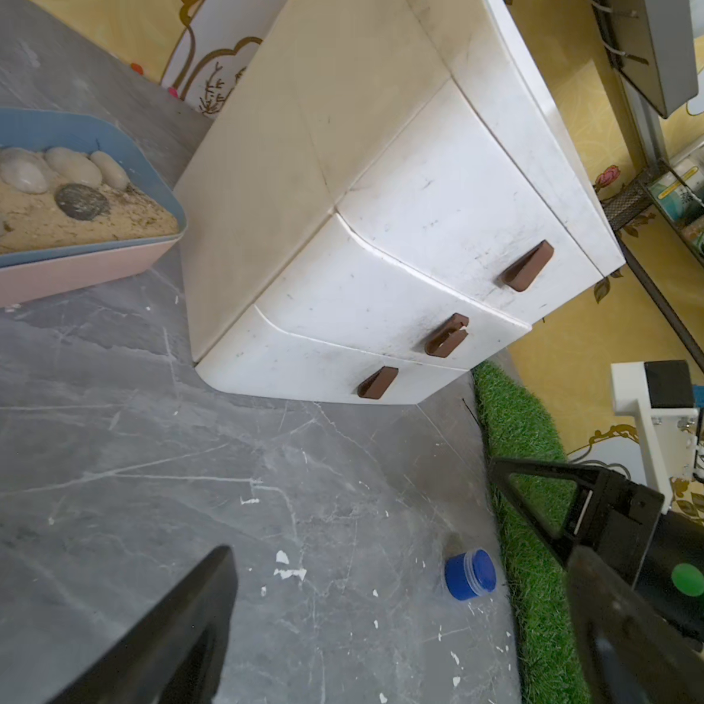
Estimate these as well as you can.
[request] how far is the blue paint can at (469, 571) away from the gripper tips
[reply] Roughly 28.5 centimetres
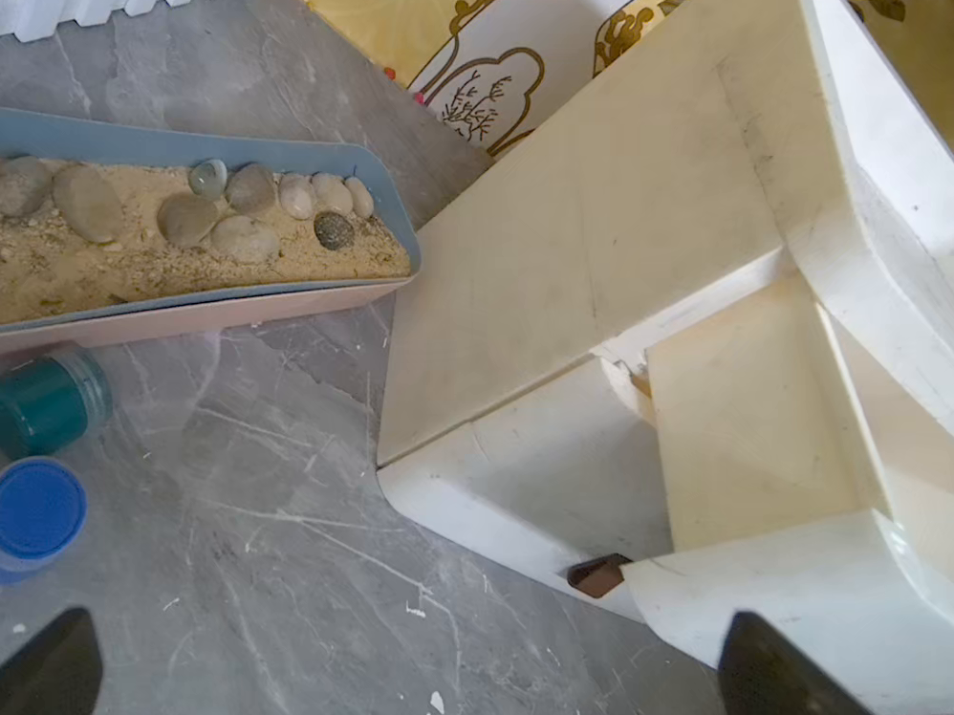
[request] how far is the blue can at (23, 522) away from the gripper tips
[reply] Roughly 17.2 centimetres
